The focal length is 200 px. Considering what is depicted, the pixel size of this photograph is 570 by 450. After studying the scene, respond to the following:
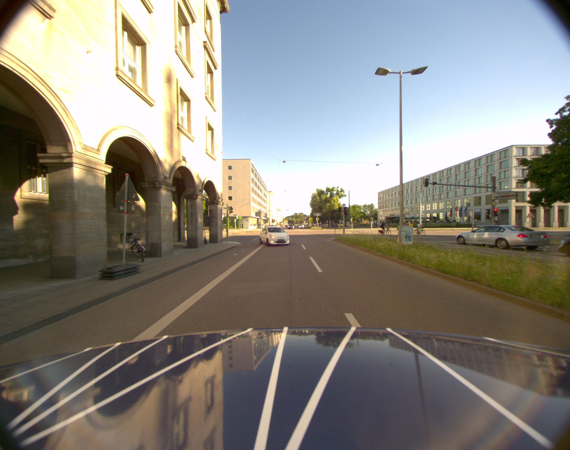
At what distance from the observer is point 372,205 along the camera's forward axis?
55612 millimetres

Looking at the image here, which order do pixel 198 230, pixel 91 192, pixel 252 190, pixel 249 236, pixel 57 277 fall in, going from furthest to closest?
1. pixel 252 190
2. pixel 249 236
3. pixel 198 230
4. pixel 91 192
5. pixel 57 277

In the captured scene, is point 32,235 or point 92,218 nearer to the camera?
point 92,218

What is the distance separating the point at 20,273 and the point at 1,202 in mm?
2376

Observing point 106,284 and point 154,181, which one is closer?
point 106,284

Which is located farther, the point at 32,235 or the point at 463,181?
the point at 463,181

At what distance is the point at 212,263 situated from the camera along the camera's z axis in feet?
29.6

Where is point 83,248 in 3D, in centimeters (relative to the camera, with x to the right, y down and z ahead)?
(-568, 61, 561)

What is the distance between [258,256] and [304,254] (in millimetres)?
2439

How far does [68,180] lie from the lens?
5.25 m

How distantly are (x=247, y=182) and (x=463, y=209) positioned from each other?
6992cm

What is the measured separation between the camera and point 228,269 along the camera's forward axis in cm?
782

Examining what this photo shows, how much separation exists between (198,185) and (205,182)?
1214 millimetres

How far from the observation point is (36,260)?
7292 millimetres

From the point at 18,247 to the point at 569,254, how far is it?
2136 centimetres

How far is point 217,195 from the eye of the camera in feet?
52.4

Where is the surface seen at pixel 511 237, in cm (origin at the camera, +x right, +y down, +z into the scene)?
(1267, 57, 1125)

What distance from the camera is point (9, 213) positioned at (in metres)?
6.59

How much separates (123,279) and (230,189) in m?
62.6

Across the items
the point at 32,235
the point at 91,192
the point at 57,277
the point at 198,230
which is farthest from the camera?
the point at 198,230

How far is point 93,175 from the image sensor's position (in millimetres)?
5854

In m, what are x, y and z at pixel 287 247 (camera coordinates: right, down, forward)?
(0.08, 1.44, 14.25)

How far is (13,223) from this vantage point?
6.70 meters
